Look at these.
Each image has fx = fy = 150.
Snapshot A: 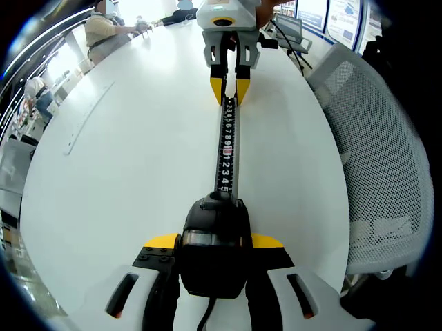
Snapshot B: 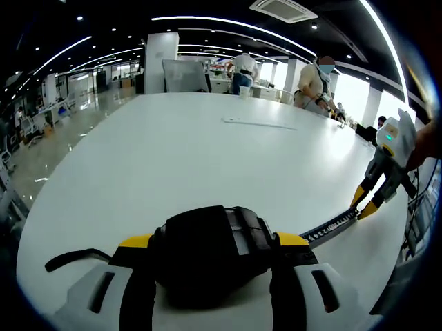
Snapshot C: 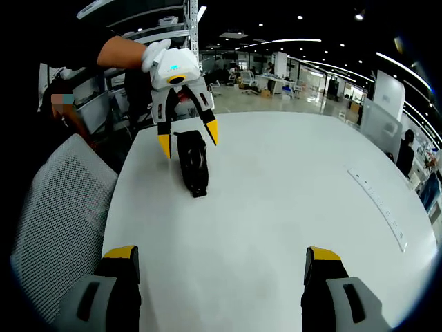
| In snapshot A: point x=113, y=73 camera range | 15 inches |
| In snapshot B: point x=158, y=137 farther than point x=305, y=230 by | 6 inches |
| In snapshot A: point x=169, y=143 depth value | 8 inches |
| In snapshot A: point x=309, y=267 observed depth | 5 inches |
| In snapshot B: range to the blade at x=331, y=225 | 7 inches |
